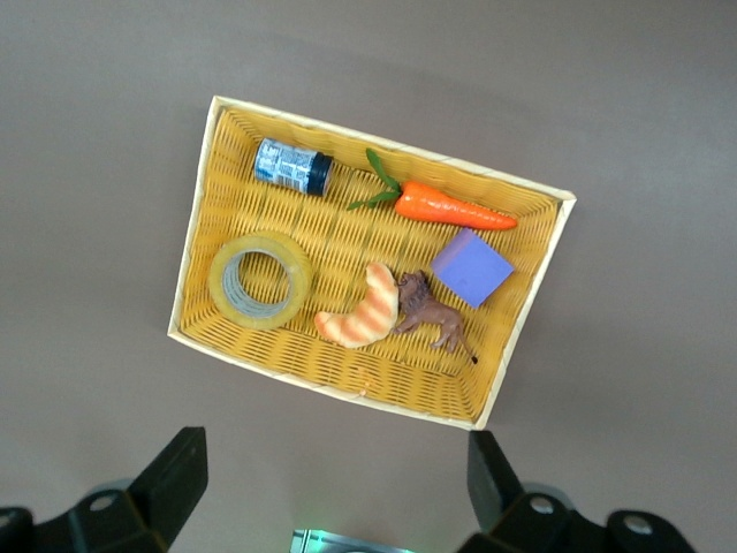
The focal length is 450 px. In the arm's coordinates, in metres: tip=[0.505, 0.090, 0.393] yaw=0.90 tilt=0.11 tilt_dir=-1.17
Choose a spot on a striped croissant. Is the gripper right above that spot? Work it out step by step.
Striped croissant: pixel (357, 328)
Spot straight below the gripper: (375, 262)
Offset right in the image ≈ -0.021 m
Offset up in the image ≈ -0.077 m
Image right, in the arm's axes = (cos(yaw), sin(yaw)) = (cos(0.90), sin(0.90)) = (0.622, 0.783)
Image up, in the arm's axes = (-sin(yaw), cos(yaw)) = (-0.783, 0.622)
Move = offset right * image right + offset up * image up = -0.021 * (0.622, 0.783) + (-0.077) * (-0.783, 0.622) = (0.047, -0.064) m
New position = tip + move = (0.505, 0.090) + (0.047, -0.064) = (0.552, 0.026) m
Distance to move = sqrt(0.047^2 + (-0.064)^2) = 0.079 m
Lined up (within 0.02 m)? 0.079 >= 0.02, so no
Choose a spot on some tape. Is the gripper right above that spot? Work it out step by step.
Tape: pixel (238, 308)
Spot straight below the gripper: (375, 262)
Offset right in the image ≈ -0.159 m
Offset up in the image ≈ -0.048 m
Image right, in the arm's axes = (cos(yaw), sin(yaw)) = (cos(0.90), sin(0.90)) = (0.622, 0.783)
Image up, in the arm's axes = (-sin(yaw), cos(yaw)) = (-0.783, 0.622)
Move = offset right * image right + offset up * image up = -0.159 * (0.622, 0.783) + (-0.048) * (-0.783, 0.622) = (-0.061, -0.154) m
New position = tip + move = (0.505, 0.090) + (-0.061, -0.154) = (0.444, -0.064) m
Distance to move = sqrt((-0.061)^2 + (-0.154)^2) = 0.166 m
Lined up (within 0.02 m)? 0.166 >= 0.02, so no
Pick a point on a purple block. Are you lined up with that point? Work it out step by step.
Purple block: pixel (469, 267)
Spot straight below the gripper: (375, 262)
Offset right in the image ≈ 0.102 m
Offset up in the image ≈ 0.003 m
Image right, in the arm's axes = (cos(yaw), sin(yaw)) = (cos(0.90), sin(0.90)) = (0.622, 0.783)
Image up, in the arm's axes = (-sin(yaw), cos(yaw)) = (-0.783, 0.622)
Move = offset right * image right + offset up * image up = 0.102 * (0.622, 0.783) + 0.003 * (-0.783, 0.622) = (0.061, 0.082) m
New position = tip + move = (0.505, 0.090) + (0.061, 0.082) = (0.566, 0.172) m
Distance to move = sqrt(0.061^2 + 0.082^2) = 0.102 m
Lined up (within 0.02 m)? 0.102 >= 0.02, so no
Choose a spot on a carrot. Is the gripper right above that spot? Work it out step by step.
Carrot: pixel (418, 202)
Spot straight below the gripper: (375, 262)
Offset right in the image ≈ 0.049 m
Offset up in the image ≈ 0.071 m
Image right, in the arm's axes = (cos(yaw), sin(yaw)) = (cos(0.90), sin(0.90)) = (0.622, 0.783)
Image up, in the arm's axes = (-sin(yaw), cos(yaw)) = (-0.783, 0.622)
Move = offset right * image right + offset up * image up = 0.049 * (0.622, 0.783) + 0.071 * (-0.783, 0.622) = (-0.025, 0.083) m
New position = tip + move = (0.505, 0.090) + (-0.025, 0.083) = (0.480, 0.173) m
Distance to move = sqrt((-0.025)^2 + 0.083^2) = 0.087 m
Lined up (within 0.02 m)? 0.087 >= 0.02, so no
